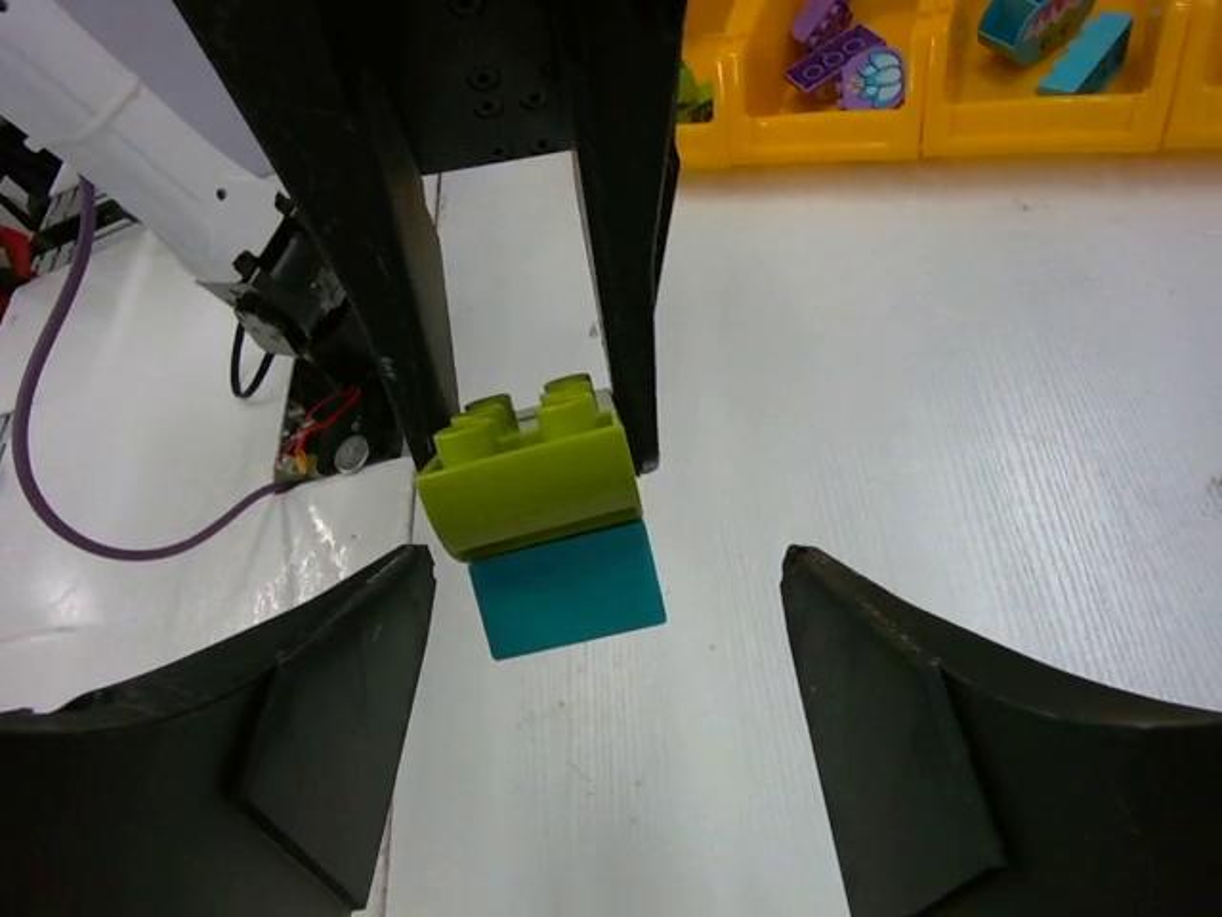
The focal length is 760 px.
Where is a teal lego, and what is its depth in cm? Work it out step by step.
Location: (583, 587)
Opposite edges: (480, 610), (655, 571)
Apparent size = sqrt((655 - 480)^2 + (610 - 571)^2) = 179 px
True size: about 3.0 cm
Depth = focal length * true size / apparent size = 760 * 3.0 / 179 = 12.7 cm
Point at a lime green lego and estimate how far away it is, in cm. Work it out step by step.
Location: (510, 482)
Opposite edges: (418, 493), (627, 441)
Apparent size = sqrt((627 - 418)^2 + (493 - 441)^2) = 215 px
True size: about 3.2 cm
Depth = focal length * true size / apparent size = 760 * 3.2 / 215 = 11.3 cm
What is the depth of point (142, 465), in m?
0.650
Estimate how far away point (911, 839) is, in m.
0.085
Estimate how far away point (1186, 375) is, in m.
0.363
